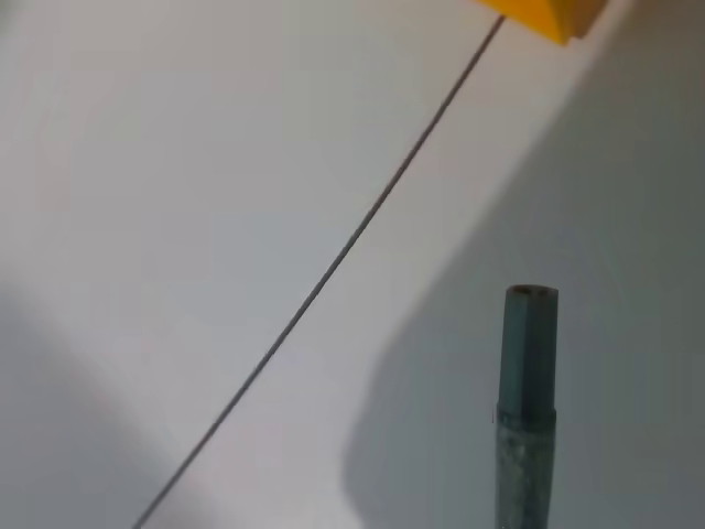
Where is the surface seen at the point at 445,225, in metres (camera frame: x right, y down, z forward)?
(0.058, -0.024, 0.386)

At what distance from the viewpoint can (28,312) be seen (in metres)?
0.531

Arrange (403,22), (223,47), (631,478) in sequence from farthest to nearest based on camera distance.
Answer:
(223,47)
(403,22)
(631,478)

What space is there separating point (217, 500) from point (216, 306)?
0.127m

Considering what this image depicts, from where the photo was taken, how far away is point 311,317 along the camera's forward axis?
1.381 ft

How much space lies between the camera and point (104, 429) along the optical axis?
49.0 centimetres

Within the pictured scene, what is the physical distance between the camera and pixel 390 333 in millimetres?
397

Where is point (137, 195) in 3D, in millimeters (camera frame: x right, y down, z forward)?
(-151, -52, 489)

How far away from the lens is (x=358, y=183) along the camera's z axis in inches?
16.22

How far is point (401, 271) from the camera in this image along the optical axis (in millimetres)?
396

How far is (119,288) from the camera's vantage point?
492mm

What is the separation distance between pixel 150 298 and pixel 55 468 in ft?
0.507

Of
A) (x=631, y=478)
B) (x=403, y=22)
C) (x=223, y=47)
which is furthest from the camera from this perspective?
(x=223, y=47)

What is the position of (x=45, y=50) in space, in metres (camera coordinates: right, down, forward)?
(-0.238, -0.173, 0.539)

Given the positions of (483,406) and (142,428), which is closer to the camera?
(483,406)

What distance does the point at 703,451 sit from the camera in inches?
12.78

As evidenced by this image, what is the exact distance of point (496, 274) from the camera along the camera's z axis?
14.64 inches

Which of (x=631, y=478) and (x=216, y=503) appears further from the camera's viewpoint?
(x=216, y=503)

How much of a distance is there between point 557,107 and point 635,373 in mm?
144

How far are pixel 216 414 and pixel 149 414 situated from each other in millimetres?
57

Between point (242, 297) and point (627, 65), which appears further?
point (242, 297)

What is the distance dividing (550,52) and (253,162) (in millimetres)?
195

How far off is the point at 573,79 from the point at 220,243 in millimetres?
241
